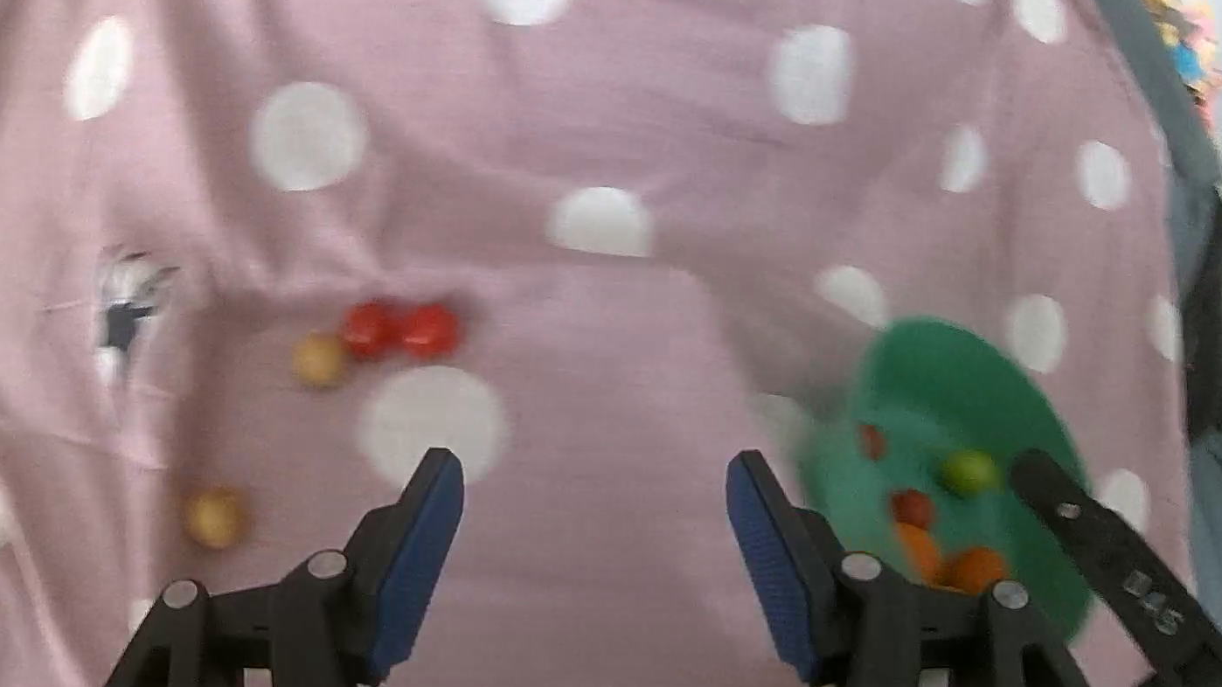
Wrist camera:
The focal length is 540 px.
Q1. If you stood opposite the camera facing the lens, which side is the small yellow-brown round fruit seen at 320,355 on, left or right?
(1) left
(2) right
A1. 2

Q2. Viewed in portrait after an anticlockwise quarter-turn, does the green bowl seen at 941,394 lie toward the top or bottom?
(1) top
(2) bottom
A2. 1

